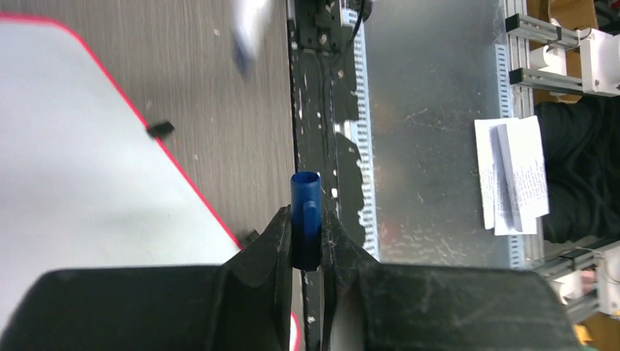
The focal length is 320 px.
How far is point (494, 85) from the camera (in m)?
0.642
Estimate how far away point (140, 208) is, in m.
0.275
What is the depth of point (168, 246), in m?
0.281
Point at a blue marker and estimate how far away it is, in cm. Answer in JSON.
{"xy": [306, 208], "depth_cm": 11.3}
